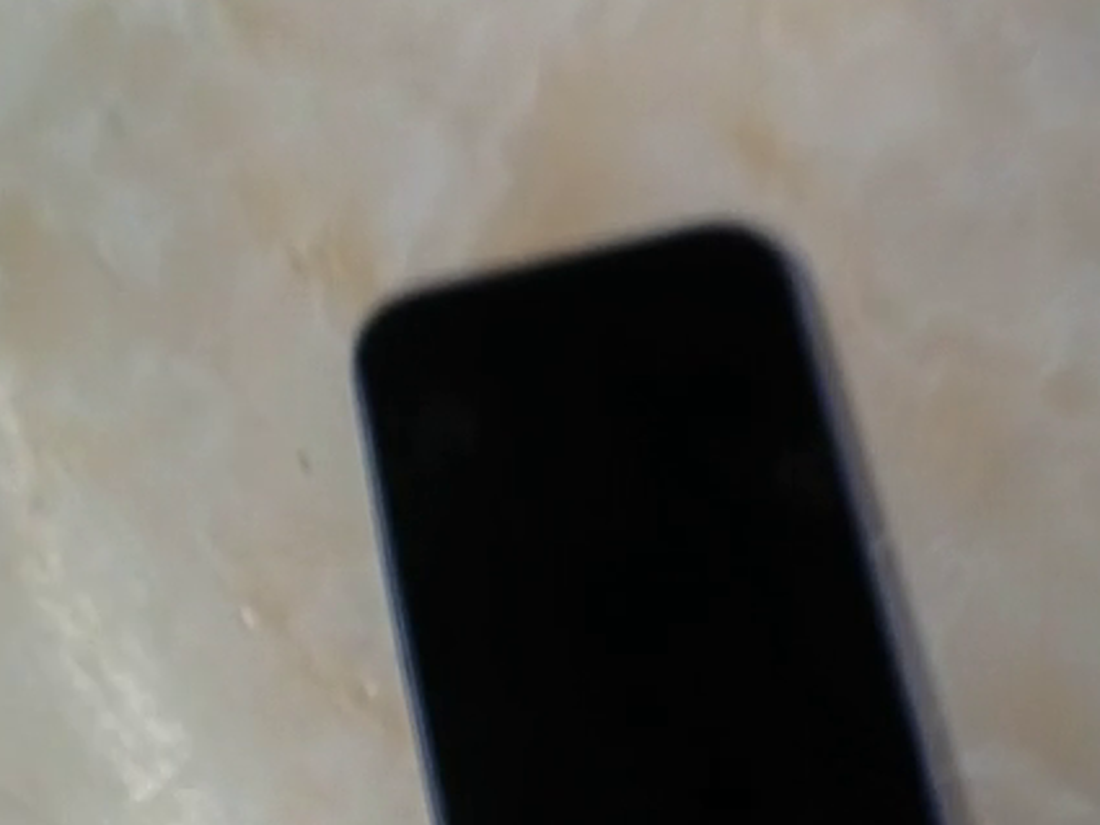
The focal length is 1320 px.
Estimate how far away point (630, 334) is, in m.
0.206
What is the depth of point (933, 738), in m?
0.192
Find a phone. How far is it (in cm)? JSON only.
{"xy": [687, 815], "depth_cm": 18.9}
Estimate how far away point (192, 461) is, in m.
0.208
